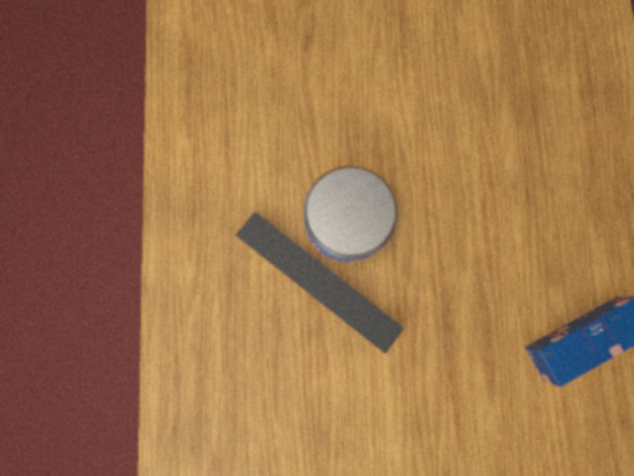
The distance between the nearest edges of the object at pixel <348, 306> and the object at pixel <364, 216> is 0.3 inches.
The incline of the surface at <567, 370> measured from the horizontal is 0°.
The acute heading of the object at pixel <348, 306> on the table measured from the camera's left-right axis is 38°.
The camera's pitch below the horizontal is 82°.
